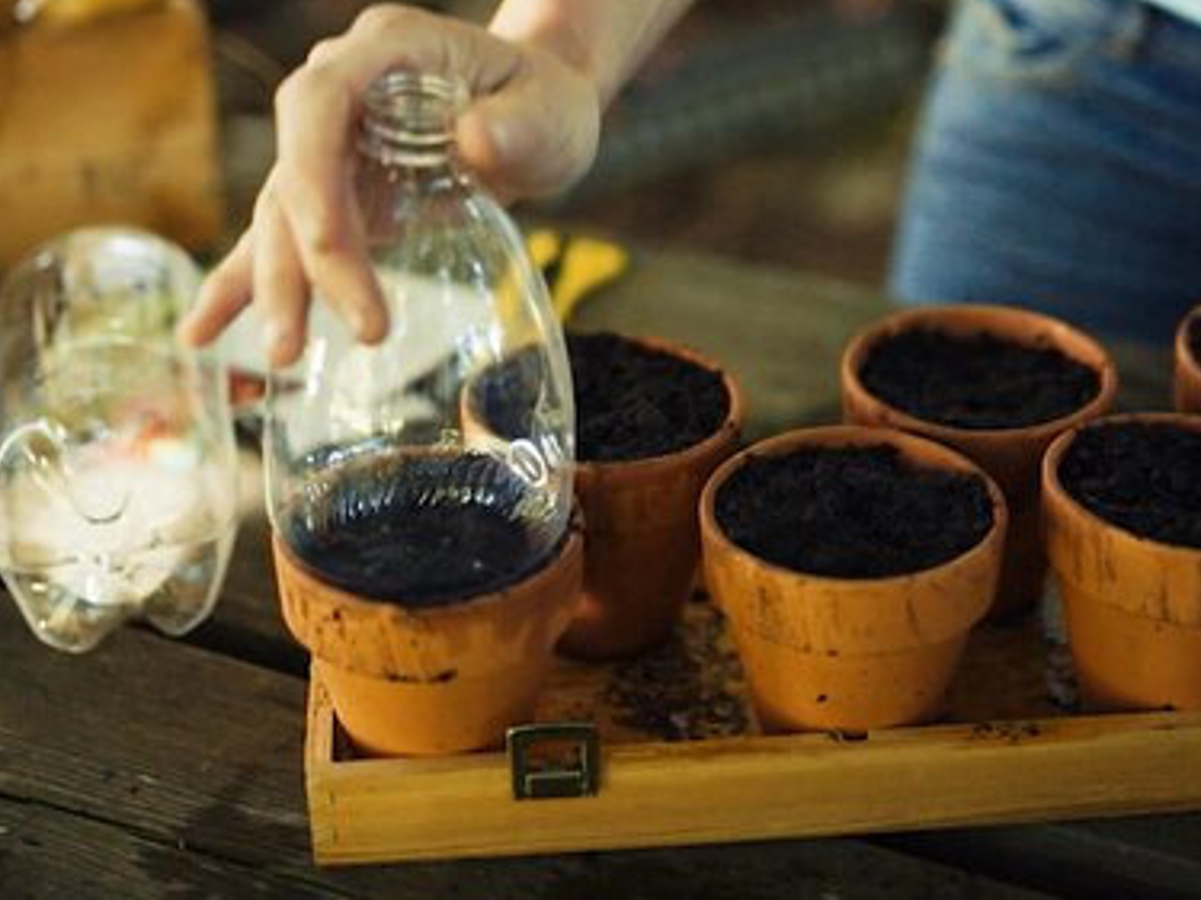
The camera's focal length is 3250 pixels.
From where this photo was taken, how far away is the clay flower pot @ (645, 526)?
approximately 993 millimeters
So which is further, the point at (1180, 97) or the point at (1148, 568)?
the point at (1180, 97)
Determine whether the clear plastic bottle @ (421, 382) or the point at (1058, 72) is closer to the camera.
the clear plastic bottle @ (421, 382)
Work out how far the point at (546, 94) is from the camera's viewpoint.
approximately 1032 millimeters
